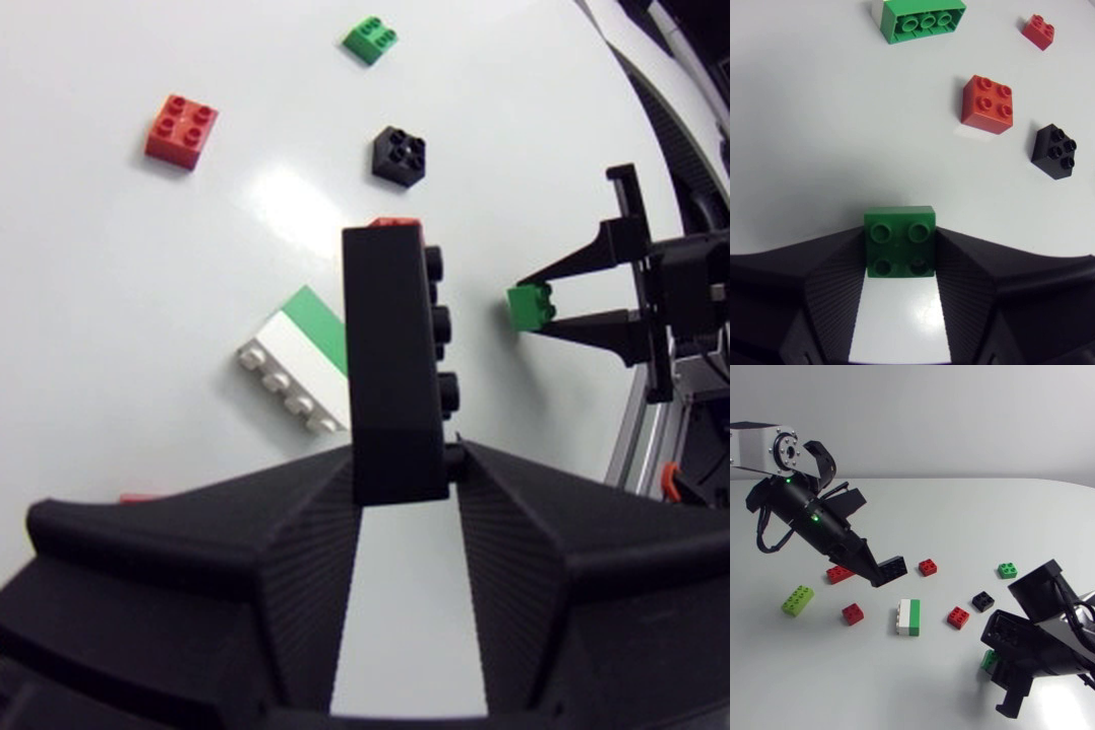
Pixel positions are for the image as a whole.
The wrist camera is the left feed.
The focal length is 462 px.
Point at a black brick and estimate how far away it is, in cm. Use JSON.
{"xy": [395, 345], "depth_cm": 11.2}
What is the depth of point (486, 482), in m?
0.086
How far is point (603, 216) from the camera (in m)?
0.483
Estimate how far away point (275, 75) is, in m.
0.268
